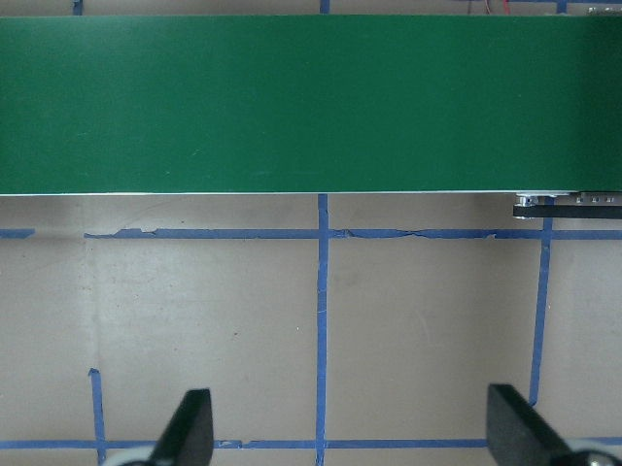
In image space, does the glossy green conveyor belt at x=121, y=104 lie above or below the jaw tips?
above
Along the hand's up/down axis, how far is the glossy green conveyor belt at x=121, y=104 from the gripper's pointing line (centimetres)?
14.7 up
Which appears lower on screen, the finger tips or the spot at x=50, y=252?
the finger tips
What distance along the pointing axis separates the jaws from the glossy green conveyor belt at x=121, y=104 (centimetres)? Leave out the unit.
23.9
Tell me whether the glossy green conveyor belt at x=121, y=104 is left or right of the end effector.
left
